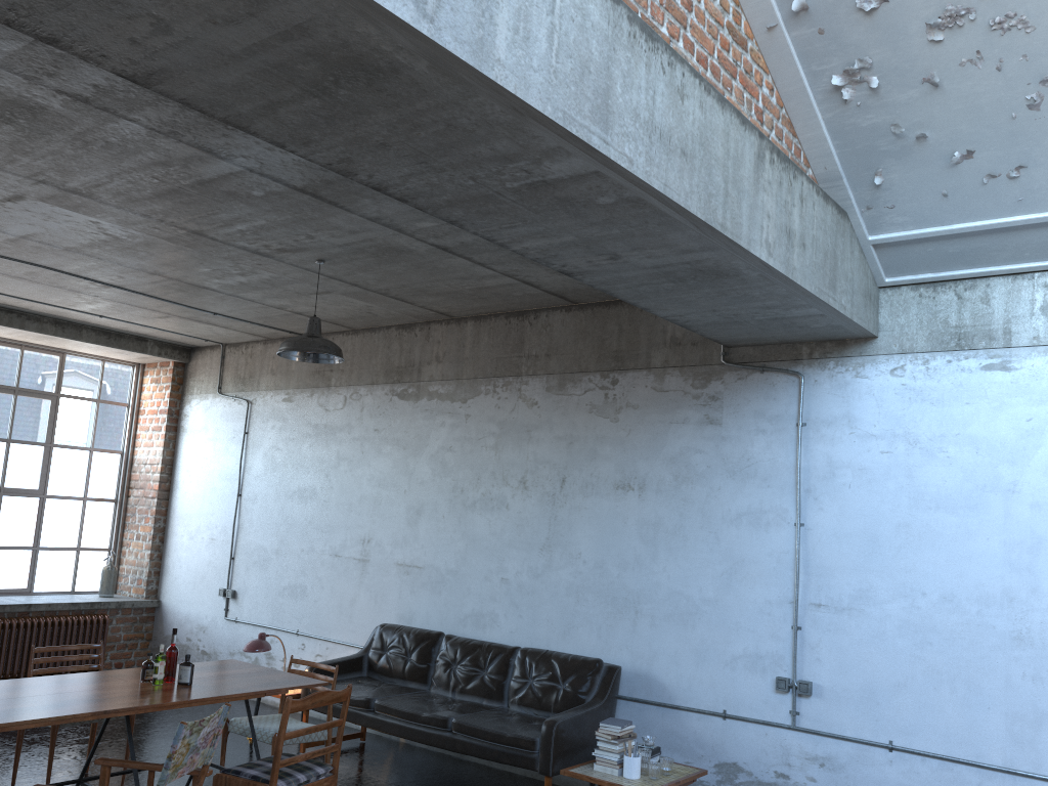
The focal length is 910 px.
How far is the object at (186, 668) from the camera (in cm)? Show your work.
Endpoints: (187, 654), (183, 685)
Physical size ≈ 19.7 cm
Size in pixels = √((187 − 183)² + (685 − 654)²) = 31 px
Distance = focal length × physical size / size in pixels = 910 × 19.7 / 31 = 578.3 cm
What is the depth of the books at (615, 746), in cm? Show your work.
Endpoints: (596, 741), (634, 741)
Physical size ≈ 25.3 cm
Size in pixels = 634 − 596 = 38 px
Distance = focal length × physical size / size in pixels = 910 × 25.3 / 38 = 605.9 cm
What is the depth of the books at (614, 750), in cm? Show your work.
Endpoints: (595, 749), (632, 752)
Physical size ≈ 25.0 cm
Size in pixels = √((632 − 595)² + (752 − 749)²) = 37 px
Distance = focal length × physical size / size in pixels = 910 × 25.0 / 37 = 614.9 cm
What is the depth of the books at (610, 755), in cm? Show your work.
Endpoints: (592, 753), (622, 760)
Physical size ≈ 20.2 cm
Size in pixels = √((622 − 592)² + (760 − 753)²) = 31 px
Distance = focal length × physical size / size in pixels = 910 × 20.2 / 31 = 593.0 cm
